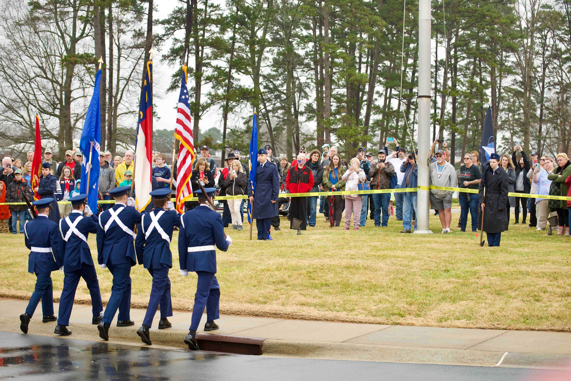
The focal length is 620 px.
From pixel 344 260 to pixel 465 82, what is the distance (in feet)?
116

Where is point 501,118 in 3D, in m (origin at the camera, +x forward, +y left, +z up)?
(54.19, -18.81, 6.23)

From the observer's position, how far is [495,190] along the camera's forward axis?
12.9m

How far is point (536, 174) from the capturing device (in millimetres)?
16819

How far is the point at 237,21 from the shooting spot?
37620mm

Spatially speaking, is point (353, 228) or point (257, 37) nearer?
point (353, 228)

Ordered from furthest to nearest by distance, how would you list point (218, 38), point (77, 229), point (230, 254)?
1. point (218, 38)
2. point (230, 254)
3. point (77, 229)

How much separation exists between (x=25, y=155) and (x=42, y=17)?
8913 mm

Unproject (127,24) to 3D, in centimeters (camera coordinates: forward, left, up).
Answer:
(3564, 911, 958)

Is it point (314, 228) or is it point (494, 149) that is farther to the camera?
point (314, 228)

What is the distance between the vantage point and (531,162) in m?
17.6

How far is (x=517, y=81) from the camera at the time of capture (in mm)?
47260

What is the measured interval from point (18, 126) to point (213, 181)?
76.1 ft

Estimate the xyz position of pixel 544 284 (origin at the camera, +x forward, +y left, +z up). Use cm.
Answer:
(939, -390, -141)

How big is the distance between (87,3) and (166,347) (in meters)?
24.6

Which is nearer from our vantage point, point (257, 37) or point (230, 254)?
point (230, 254)

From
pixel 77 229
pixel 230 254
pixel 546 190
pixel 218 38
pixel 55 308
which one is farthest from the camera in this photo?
pixel 218 38

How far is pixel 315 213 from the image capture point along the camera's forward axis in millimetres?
17921

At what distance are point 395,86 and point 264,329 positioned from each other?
3678cm

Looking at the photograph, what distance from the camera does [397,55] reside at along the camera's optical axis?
144 feet

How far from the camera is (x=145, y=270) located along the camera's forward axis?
474 inches

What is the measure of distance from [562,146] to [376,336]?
49.8 metres

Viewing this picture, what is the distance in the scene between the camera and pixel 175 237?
52.9ft
